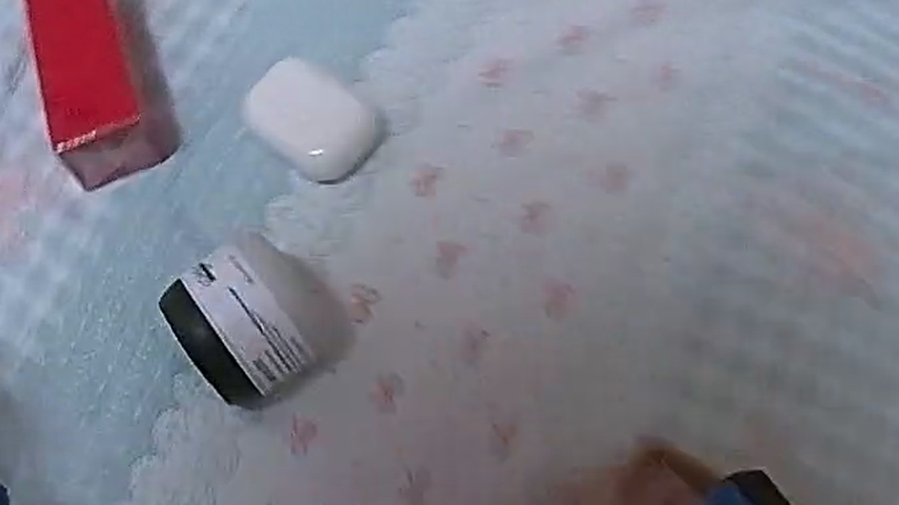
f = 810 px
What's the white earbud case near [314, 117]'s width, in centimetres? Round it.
About 4 centimetres.
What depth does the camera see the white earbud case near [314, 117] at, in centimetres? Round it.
About 35 centimetres.
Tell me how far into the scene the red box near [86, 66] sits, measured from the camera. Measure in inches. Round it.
About 13 inches.
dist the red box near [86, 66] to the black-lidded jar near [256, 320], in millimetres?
About 145 millimetres.
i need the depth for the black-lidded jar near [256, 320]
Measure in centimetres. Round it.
About 29 centimetres.
